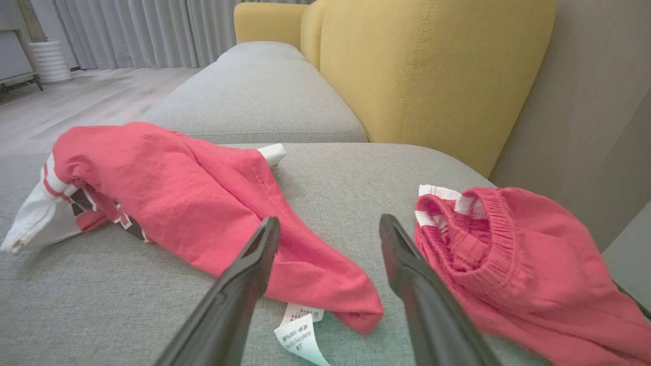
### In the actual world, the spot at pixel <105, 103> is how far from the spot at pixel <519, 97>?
Approx. 2429 mm.

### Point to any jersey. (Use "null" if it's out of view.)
<193, 193>

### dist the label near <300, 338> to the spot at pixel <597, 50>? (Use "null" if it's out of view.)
Approx. 640 mm.

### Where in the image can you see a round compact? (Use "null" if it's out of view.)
null

